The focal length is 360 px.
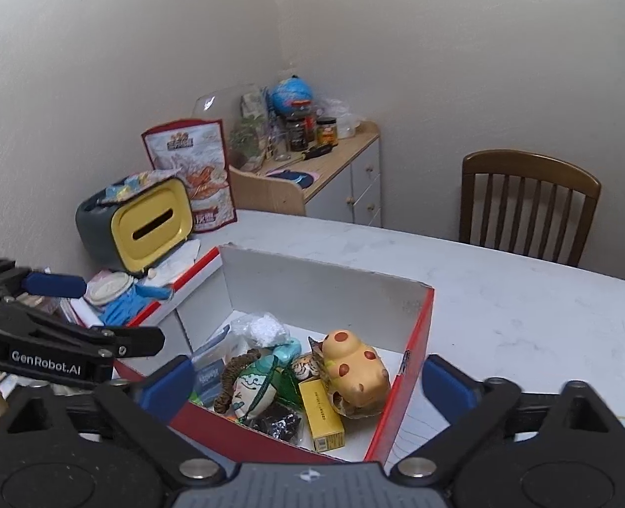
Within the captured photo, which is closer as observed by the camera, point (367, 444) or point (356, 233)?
point (367, 444)

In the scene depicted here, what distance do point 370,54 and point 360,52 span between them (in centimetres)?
3.6

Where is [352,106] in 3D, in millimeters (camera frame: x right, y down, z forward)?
(137, -503, 1196)

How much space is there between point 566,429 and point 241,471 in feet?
0.213

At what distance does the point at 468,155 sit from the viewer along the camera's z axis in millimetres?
1016

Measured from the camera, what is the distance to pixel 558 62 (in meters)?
0.825

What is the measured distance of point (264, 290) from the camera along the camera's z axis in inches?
19.00

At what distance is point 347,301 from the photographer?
42.8 cm

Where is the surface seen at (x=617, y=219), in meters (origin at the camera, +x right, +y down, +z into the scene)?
(1.044, -0.136, 0.955)

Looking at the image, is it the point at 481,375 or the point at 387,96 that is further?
the point at 387,96

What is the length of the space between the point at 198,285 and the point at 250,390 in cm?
16.8

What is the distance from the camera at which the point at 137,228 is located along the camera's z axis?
59.2 centimetres

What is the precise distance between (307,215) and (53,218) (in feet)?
1.730

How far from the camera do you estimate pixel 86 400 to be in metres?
0.074

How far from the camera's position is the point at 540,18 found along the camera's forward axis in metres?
0.778

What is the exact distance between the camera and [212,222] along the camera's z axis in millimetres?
742

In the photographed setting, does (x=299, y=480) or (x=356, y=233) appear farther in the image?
(x=356, y=233)

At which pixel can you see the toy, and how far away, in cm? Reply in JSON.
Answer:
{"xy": [356, 368], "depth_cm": 32.0}
